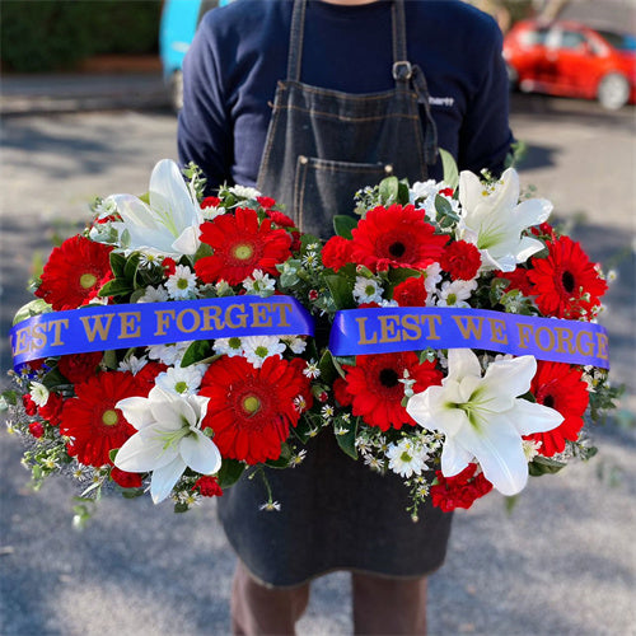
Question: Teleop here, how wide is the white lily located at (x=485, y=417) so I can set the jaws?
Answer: 0.15 meters

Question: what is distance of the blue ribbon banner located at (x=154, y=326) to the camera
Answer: 1.21 meters

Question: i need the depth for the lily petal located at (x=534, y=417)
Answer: 1.18 meters

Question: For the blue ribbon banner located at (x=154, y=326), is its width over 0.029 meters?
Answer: Yes

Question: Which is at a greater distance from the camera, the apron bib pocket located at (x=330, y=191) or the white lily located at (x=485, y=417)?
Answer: The apron bib pocket

